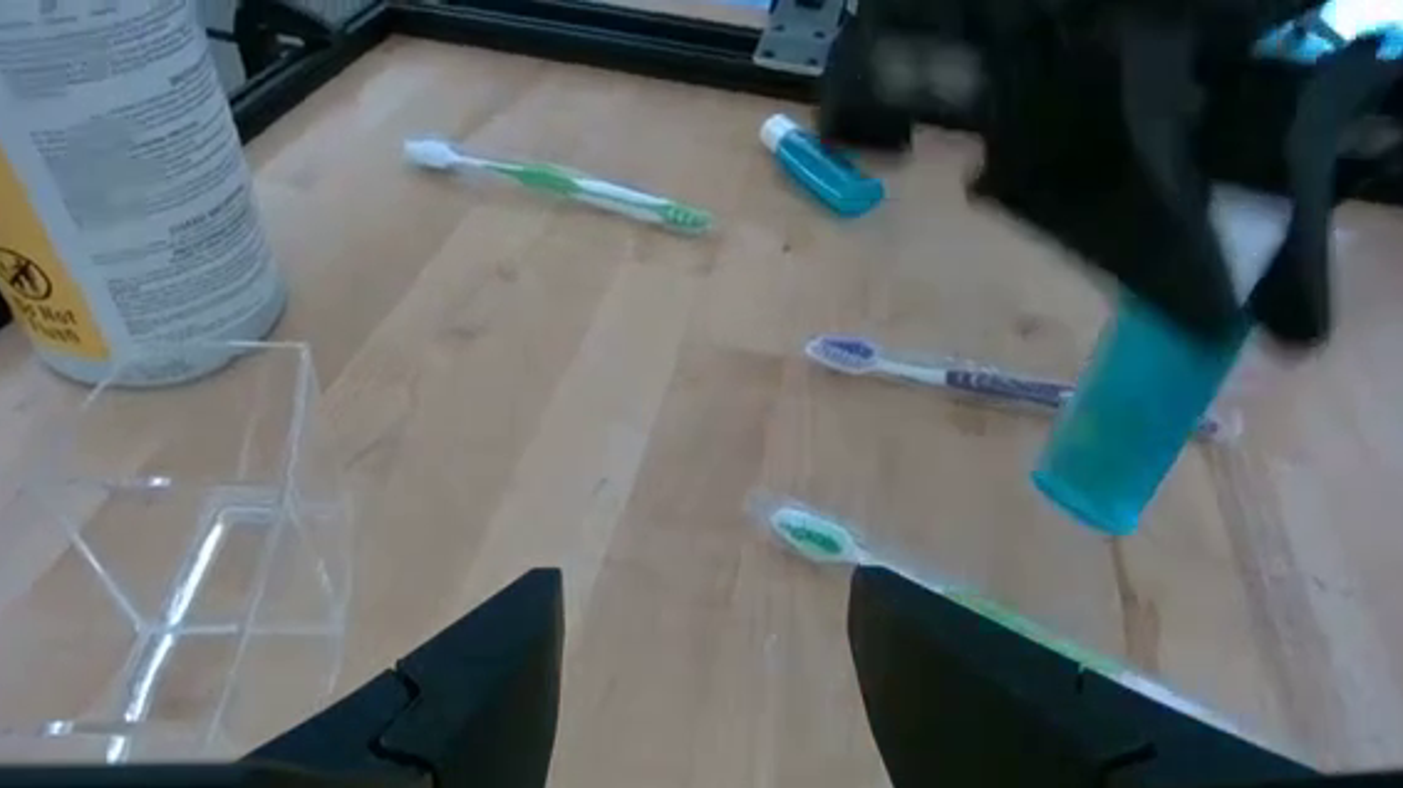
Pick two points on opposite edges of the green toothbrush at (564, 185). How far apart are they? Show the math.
Physical size ≈ 19.2 cm
Opposite edges: (404, 143), (711, 224)
Size in pixels = √((711 − 404)² + (224 − 143)²) = 318 px
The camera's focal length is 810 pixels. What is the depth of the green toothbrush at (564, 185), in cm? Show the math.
Depth = focal length × physical size ÷ size in pixels = 810 × 19.2 ÷ 318 = 48.9 cm
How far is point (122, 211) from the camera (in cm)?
28.9
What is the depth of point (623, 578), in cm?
28.8
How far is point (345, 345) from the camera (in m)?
0.367
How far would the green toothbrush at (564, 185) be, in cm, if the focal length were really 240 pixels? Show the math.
Depth = focal length × physical size ÷ size in pixels = 240 × 19.2 ÷ 318 = 14.5 cm
